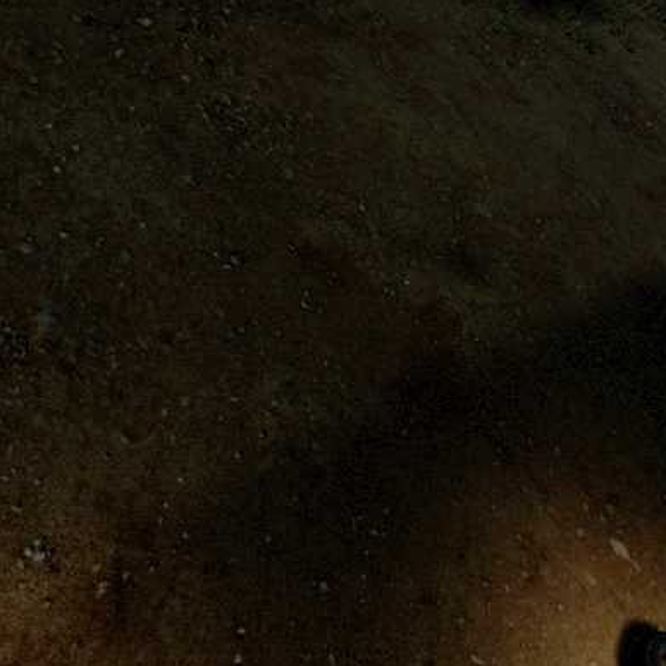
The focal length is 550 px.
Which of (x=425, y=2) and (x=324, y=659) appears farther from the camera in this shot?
(x=425, y=2)

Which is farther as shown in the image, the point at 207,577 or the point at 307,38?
the point at 307,38

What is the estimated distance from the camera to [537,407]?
5.47 meters

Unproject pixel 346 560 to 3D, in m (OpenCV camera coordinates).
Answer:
(0.08, 1.51, 3.80)

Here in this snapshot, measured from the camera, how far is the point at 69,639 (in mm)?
2878

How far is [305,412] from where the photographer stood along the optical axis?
416 cm

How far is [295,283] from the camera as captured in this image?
15.7 feet

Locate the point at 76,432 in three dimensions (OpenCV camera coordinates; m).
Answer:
(-1.59, 0.61, 3.34)

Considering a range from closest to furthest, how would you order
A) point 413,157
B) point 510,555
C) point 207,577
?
point 207,577 → point 510,555 → point 413,157

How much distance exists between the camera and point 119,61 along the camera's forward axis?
516cm

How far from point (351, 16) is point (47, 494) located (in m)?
7.90

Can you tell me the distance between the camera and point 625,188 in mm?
9163

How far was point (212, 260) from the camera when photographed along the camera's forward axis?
446cm

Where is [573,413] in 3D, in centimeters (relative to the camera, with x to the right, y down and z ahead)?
(235, 77, 563)

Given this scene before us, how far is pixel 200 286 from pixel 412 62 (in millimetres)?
5848

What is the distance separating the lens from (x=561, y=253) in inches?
283

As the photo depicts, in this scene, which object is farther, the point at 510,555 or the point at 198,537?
the point at 510,555

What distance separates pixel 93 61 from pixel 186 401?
11.5ft

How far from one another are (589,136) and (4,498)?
1024 centimetres

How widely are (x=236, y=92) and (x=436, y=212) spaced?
2.59 m

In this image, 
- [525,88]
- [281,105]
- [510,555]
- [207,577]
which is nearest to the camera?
[207,577]

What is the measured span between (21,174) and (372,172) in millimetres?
3592

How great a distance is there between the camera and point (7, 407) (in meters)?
3.22
